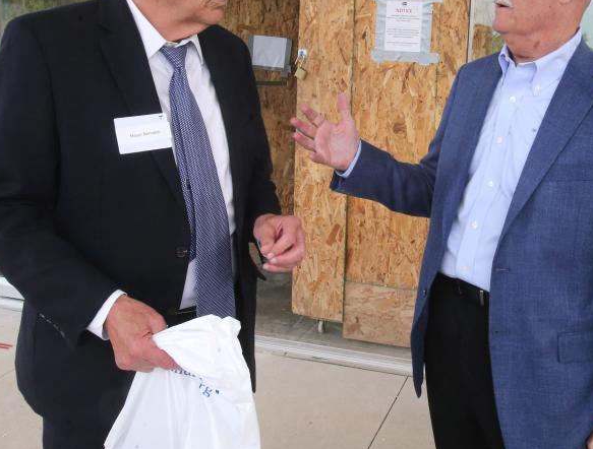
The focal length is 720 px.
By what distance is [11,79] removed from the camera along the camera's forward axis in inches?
66.7

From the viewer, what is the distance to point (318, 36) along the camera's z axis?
14.5ft

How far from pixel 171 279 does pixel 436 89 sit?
2.73 meters

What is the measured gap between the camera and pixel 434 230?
2.00 metres

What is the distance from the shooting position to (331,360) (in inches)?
177

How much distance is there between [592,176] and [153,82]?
1.10 metres

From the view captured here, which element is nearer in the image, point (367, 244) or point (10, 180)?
point (10, 180)

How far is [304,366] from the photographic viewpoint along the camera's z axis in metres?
4.41

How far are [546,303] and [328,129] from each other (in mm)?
765

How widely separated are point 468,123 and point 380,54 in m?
2.41

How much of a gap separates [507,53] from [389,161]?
466 mm

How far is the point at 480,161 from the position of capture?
1922 millimetres

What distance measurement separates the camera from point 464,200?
194 cm

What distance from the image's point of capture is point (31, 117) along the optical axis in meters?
1.68

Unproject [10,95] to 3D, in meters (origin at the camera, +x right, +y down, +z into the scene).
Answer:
(-0.64, -0.29, 1.68)

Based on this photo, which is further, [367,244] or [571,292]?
[367,244]

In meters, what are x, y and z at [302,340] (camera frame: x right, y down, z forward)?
(0.05, 0.75, 4.74)

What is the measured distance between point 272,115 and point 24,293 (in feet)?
16.5

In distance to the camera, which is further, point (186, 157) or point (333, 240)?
point (333, 240)

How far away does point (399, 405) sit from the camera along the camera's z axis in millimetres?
3889

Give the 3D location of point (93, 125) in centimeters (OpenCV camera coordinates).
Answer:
(-48, -24, 175)
